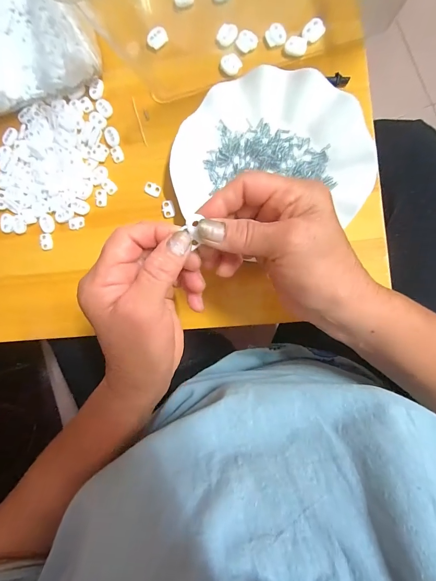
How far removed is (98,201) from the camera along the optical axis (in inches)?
13.63

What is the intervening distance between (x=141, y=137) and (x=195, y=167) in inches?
3.24

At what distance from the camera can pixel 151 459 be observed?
0.722 ft

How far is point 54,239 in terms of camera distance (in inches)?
14.06

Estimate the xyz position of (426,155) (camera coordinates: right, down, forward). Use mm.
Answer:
(230, -149, 341)

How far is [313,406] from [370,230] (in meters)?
0.182

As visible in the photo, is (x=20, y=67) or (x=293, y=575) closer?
(x=293, y=575)

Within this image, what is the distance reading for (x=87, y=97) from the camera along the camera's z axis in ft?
1.170

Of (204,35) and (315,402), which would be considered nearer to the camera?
(315,402)

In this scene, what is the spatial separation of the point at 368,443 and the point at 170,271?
0.535 ft

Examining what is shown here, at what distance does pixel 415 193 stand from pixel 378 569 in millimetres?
357

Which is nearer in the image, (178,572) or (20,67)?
(178,572)

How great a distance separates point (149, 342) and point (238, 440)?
3.78 inches

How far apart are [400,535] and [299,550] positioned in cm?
5.1

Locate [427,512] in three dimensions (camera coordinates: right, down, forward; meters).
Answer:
(0.104, 0.110, 0.153)

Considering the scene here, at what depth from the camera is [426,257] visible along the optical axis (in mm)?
356

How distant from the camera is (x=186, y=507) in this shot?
7.46 inches

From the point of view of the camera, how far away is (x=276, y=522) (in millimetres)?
176

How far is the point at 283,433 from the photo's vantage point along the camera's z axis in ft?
0.711

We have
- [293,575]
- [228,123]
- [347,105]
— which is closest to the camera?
[293,575]

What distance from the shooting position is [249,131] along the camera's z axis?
1.058 feet

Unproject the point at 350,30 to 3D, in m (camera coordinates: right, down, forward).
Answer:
(0.133, -0.260, 0.309)

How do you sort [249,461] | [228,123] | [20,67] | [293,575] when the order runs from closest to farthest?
[293,575] → [249,461] → [228,123] → [20,67]
